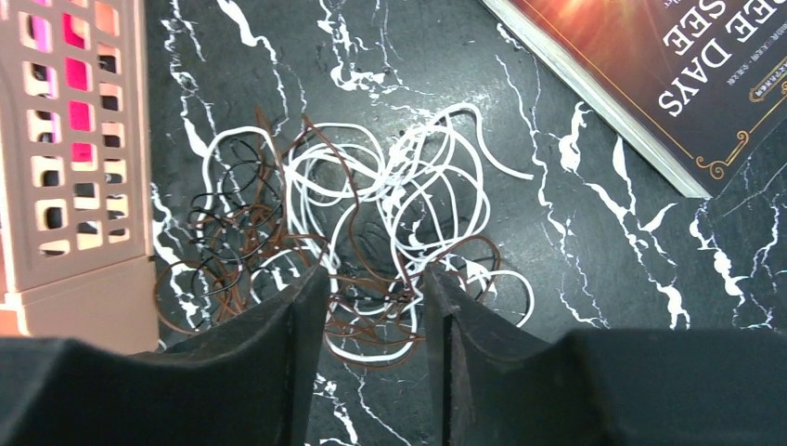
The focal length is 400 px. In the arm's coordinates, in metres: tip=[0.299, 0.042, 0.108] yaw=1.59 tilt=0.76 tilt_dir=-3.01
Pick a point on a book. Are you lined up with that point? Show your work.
Book: at (677, 84)
Where the gripper would land if lowered vertically: (397, 236)
Error right in the image ~ 0.150 m
Error up in the image ~ 0.083 m
Image right, in the arm's axes = (cos(yaw), sin(yaw)) = (cos(1.59), sin(1.59)) = (-0.019, 1.000)
Image up, in the arm's axes = (-sin(yaw), cos(yaw)) = (-1.000, -0.019)
Move = error right * image right + error up * image up = 0.150 * (-0.019, 1.000) + 0.083 * (-1.000, -0.019) = (-0.086, 0.148) m
Goal = tip + move = (0.299, 0.042) + (-0.086, 0.148) = (0.213, 0.190) m
Length of the move = sqrt((-0.086)**2 + 0.148**2) = 0.171 m
Lined up (within 0.02 m)? 0.171 >= 0.02, so no
